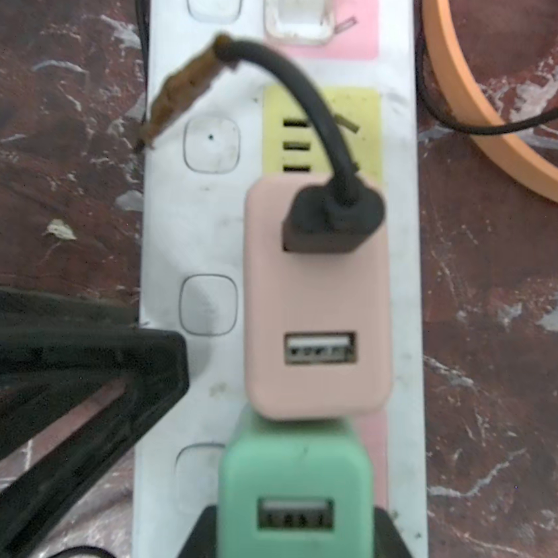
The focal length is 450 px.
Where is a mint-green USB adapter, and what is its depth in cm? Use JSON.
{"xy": [296, 473], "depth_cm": 7.2}
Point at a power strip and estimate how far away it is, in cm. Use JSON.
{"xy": [207, 159], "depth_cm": 12.5}
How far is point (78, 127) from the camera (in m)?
0.152
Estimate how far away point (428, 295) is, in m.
0.157
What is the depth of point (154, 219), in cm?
12.3
